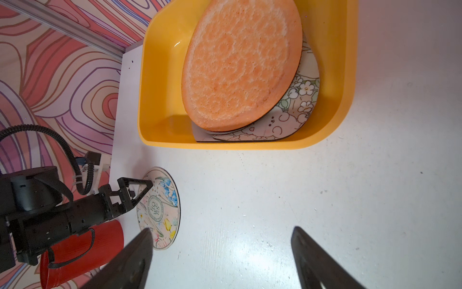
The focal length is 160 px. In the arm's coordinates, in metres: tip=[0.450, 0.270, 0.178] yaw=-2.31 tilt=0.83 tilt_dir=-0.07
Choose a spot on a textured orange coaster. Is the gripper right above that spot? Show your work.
Textured orange coaster: pixel (239, 64)
Where the gripper would land: (290, 199)
Offset right in the picture ~ -0.054 m
Offset up in the picture ~ 0.187 m
Picture right, in the arm's axes = (cos(yaw), sin(yaw)) = (cos(-2.31), sin(-2.31)) = (-0.674, -0.739)
Picture up, in the arm's axes = (-sin(yaw), cos(yaw)) = (0.739, -0.674)
Move = offset right * picture right + offset up * picture up = -0.054 * (-0.674, -0.739) + 0.187 * (0.739, -0.674) = (0.175, -0.086) m
Target = tip + move = (0.450, 0.270) + (0.175, -0.086) = (0.625, 0.184) m
Length of the move = sqrt(0.175**2 + (-0.086)**2) = 0.195 m
Lined up (within 0.02 m)? 0.195 >= 0.02, so no
